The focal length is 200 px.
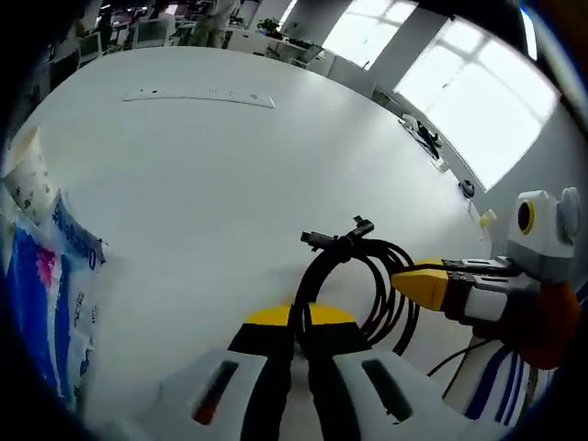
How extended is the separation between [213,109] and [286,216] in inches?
8.29

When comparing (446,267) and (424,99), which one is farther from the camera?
(424,99)

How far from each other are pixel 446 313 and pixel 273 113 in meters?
0.364

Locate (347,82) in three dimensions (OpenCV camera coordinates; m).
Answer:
(0.373, -1.069, 1.210)

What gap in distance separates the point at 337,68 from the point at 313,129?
4.198 ft

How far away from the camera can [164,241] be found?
124mm

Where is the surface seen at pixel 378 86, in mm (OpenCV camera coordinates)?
(1153, -1928, 2177)

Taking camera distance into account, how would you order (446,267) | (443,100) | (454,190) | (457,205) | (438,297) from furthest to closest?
(443,100)
(454,190)
(457,205)
(446,267)
(438,297)

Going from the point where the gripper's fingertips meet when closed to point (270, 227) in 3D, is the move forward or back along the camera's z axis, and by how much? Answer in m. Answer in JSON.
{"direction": "forward", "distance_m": 0.052}

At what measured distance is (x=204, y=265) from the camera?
13.0cm

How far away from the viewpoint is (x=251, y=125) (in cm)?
25.6

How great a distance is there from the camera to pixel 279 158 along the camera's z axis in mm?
238

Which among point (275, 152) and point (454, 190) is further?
point (454, 190)

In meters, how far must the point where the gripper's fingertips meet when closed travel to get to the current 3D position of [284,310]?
0.032

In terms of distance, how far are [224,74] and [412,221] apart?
520 millimetres

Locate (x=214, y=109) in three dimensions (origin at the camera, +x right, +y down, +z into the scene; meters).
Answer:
(-0.132, -0.168, 0.244)

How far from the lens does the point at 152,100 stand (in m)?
0.200

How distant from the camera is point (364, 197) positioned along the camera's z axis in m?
0.275

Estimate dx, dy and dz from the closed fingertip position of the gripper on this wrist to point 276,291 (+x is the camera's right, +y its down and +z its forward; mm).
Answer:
(-16, 7, 20)

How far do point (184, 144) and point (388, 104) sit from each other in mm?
2177

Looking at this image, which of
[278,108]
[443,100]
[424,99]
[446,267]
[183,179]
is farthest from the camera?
[424,99]

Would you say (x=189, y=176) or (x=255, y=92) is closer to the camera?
(x=189, y=176)

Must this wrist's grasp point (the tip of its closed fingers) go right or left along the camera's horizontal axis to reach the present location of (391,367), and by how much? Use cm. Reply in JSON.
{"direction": "right", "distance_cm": 3.4}

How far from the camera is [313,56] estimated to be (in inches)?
81.95

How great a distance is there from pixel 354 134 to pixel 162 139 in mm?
393

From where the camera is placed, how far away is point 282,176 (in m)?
0.220

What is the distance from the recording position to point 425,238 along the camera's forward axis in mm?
305
